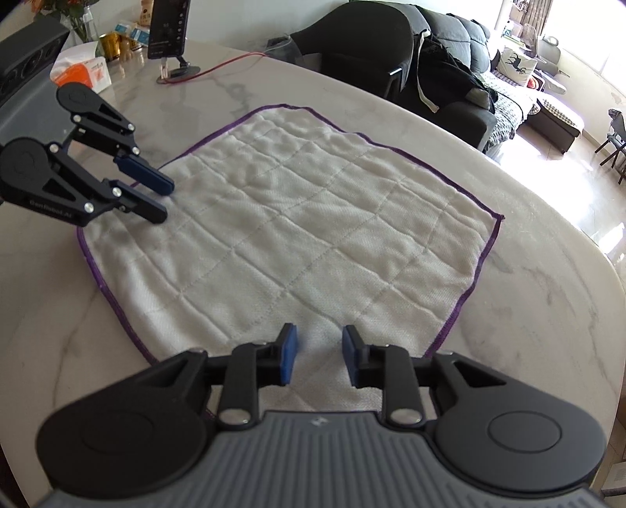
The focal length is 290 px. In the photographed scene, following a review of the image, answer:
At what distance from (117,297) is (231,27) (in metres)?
1.025

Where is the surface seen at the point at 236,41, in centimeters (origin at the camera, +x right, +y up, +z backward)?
(-30.6, 79.0, -79.2)

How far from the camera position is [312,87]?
0.372m

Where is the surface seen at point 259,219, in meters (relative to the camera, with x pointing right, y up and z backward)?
(-0.048, 0.032, -0.219)

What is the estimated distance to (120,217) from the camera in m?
0.214

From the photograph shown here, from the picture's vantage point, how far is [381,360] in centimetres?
9.8

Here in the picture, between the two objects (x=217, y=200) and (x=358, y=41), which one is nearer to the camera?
(x=217, y=200)

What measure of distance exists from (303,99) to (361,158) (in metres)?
0.147

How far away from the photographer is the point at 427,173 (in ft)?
0.894

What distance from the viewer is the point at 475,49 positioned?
62.84 inches

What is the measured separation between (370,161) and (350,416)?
0.258 meters

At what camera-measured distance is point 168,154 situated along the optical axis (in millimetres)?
265

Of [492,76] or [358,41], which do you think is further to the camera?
[492,76]

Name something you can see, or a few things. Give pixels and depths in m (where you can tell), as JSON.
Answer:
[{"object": "black chair", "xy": [363, 51], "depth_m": 0.894}, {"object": "orange tissue box", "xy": [81, 72]}, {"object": "red cable", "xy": [213, 69]}, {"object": "towel", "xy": [313, 218], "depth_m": 0.224}, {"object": "stand", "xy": [180, 73], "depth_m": 0.391}]

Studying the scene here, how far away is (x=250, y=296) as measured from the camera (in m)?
0.185

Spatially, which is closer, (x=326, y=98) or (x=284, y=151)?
(x=284, y=151)

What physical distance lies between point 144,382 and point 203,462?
3.9 centimetres

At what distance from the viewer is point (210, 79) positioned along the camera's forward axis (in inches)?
14.99
